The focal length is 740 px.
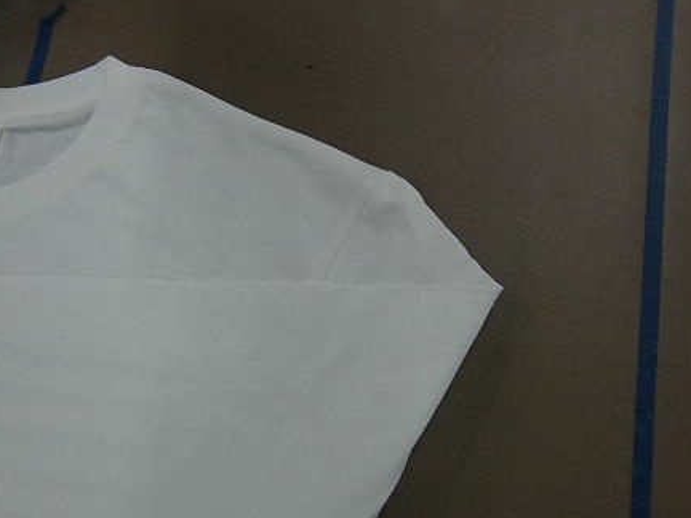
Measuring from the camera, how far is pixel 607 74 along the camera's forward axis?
1.510 ft

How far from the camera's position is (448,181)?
448 mm

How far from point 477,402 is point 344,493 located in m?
0.088

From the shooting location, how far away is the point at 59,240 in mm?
455

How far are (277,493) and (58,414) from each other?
136 mm

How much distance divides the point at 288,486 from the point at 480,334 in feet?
0.446

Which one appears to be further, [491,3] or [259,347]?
[491,3]

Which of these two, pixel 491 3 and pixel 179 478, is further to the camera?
pixel 491 3

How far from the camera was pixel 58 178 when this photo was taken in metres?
0.469

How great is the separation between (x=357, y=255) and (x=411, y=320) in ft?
0.167

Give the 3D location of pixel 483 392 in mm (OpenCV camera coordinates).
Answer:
(76, 74, 407)

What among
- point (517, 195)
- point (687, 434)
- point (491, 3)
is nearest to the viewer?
point (687, 434)

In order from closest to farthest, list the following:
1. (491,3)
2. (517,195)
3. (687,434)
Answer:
(687,434)
(517,195)
(491,3)

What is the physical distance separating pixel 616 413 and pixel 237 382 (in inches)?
8.21

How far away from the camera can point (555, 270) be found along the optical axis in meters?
0.425

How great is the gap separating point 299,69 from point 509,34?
134 mm

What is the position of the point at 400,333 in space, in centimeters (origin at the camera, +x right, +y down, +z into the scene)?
(3.1, 4.2, 42.0)

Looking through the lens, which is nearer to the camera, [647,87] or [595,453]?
[595,453]

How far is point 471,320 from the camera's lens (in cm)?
41.8

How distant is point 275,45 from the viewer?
0.486 metres

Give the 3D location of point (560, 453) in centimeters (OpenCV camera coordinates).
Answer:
(11.5, 10.4, 39.4)

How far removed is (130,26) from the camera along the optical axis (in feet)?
1.638

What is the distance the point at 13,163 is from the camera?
1.557 feet
